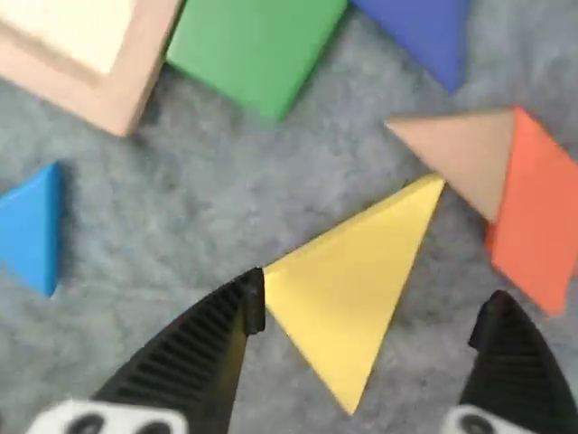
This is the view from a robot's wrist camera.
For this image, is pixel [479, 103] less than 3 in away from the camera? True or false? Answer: False.
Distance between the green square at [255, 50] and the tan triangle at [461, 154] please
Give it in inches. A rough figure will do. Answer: 3 in.
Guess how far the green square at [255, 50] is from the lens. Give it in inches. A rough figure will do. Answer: 4 in.
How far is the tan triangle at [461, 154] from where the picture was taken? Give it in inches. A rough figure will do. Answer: 5 in.
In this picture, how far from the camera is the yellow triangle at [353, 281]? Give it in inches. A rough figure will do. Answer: 5 in.
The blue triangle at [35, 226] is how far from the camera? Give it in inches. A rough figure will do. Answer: 5 in.
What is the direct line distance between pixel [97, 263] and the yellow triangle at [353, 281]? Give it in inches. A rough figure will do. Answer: 3 in.
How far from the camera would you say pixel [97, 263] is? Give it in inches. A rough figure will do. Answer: 6 in.
